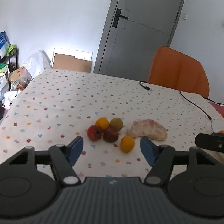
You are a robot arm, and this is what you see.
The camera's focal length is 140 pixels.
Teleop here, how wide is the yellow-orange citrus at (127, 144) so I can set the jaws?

Just about 2.4cm.

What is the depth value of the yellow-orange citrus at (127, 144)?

About 21.6cm.

